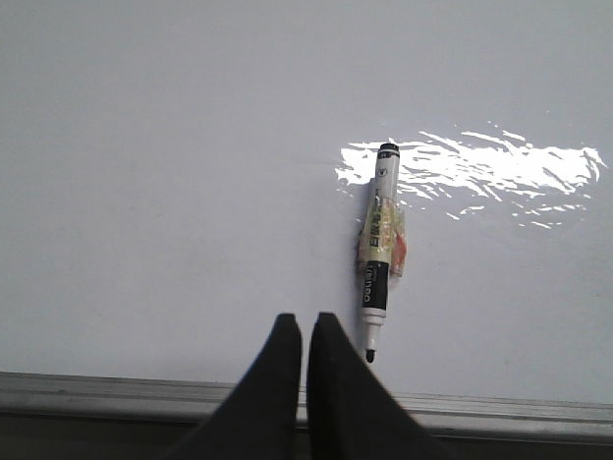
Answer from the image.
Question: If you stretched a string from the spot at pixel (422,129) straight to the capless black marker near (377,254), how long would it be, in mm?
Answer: 114 mm

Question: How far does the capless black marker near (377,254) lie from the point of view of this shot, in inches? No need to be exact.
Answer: 11 in

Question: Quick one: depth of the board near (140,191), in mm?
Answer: 326 mm

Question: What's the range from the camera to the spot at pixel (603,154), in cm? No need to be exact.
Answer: 35 cm

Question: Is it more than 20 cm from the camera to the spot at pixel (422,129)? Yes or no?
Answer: yes

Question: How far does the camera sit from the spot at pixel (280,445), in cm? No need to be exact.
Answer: 7 cm

